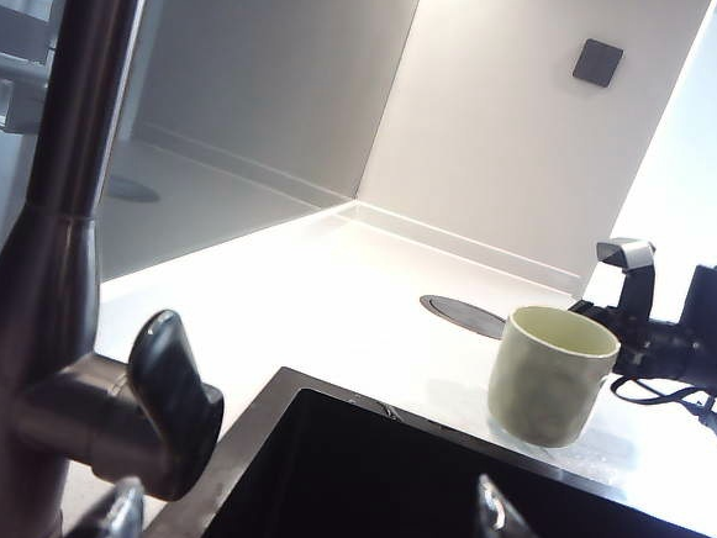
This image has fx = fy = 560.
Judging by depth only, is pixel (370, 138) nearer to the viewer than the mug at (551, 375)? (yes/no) No
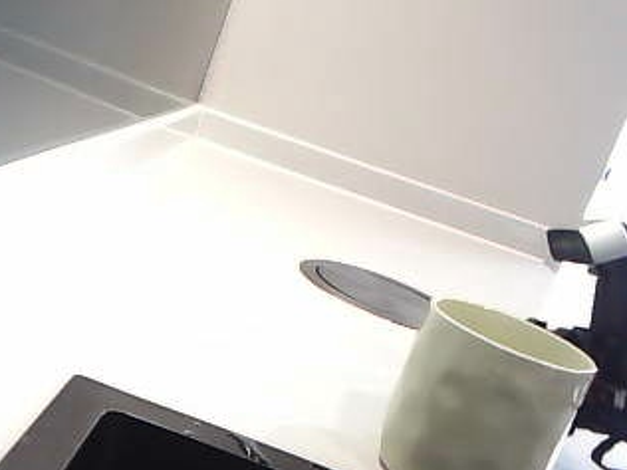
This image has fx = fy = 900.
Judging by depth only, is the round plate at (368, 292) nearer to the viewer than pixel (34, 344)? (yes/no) No
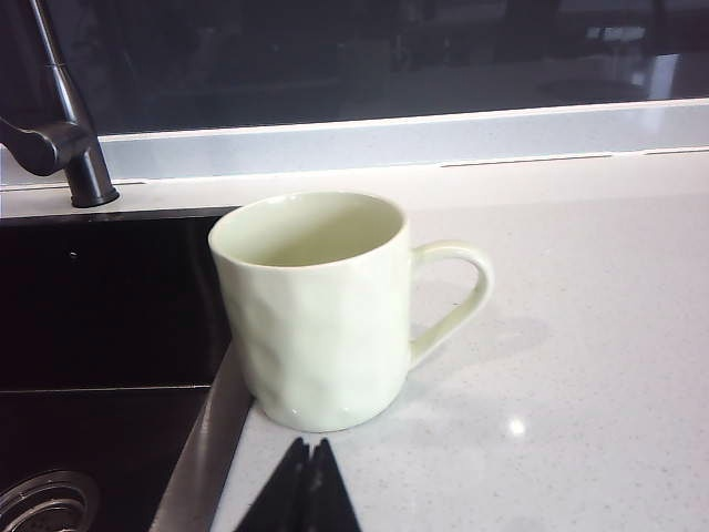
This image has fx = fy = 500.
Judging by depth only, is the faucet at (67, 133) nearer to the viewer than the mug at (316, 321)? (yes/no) No
